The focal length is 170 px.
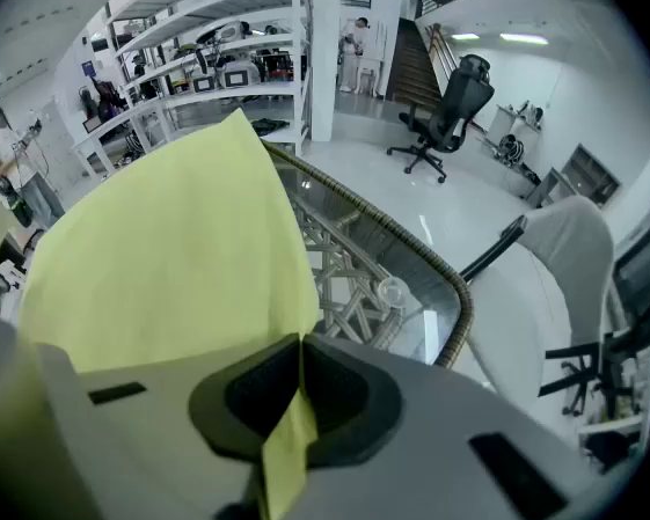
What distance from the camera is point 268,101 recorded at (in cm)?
180.8

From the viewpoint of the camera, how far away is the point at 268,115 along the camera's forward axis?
159.8 centimetres

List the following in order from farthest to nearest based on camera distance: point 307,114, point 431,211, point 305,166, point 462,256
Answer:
1. point 307,114
2. point 431,211
3. point 462,256
4. point 305,166

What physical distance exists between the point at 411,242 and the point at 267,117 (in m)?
2.344

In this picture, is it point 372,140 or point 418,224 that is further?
point 372,140

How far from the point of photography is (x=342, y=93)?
237.8cm

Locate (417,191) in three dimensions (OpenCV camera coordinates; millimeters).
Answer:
(813, -581, 1382)

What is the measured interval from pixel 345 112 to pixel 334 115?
0.157 m

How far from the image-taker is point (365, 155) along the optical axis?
5.273 ft

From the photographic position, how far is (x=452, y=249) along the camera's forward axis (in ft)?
3.607

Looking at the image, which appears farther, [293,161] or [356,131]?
[356,131]

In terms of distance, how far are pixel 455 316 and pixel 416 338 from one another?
4.6 cm

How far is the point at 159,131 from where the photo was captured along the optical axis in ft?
4.933

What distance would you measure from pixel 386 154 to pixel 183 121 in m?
2.760

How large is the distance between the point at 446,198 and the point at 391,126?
99.7 cm

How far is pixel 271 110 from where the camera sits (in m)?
1.579

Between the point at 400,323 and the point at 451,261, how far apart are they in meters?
1.192

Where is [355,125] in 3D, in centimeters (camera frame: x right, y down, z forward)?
(36.9, -148.5, 164.7)

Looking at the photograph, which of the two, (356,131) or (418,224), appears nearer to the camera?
(418,224)

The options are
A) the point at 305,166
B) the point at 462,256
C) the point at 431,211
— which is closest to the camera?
the point at 305,166

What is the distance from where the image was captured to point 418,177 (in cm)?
150.7

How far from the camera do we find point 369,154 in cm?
163.3

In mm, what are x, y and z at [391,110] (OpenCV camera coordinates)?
(988, -2080, 1947)
